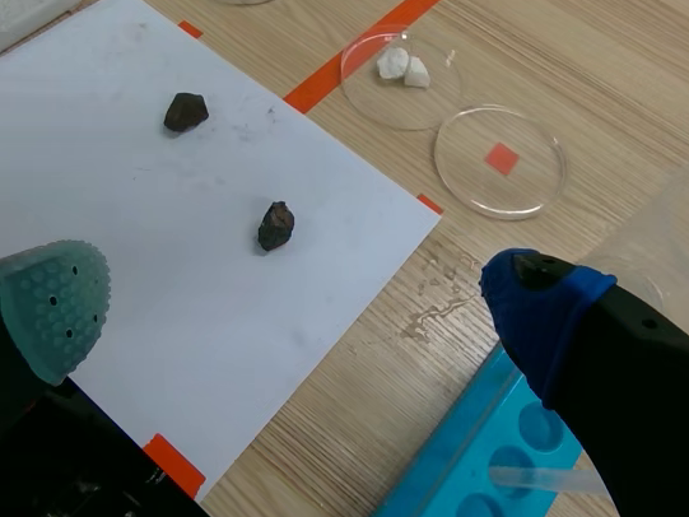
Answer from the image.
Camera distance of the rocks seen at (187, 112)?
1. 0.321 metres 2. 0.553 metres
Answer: 1
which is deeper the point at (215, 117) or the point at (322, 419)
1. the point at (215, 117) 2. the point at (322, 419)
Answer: 1
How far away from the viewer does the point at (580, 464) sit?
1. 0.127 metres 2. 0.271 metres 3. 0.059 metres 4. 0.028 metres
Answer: 2
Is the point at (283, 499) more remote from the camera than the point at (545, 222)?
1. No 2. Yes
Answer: 1
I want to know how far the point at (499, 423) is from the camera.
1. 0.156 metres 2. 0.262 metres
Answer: 2
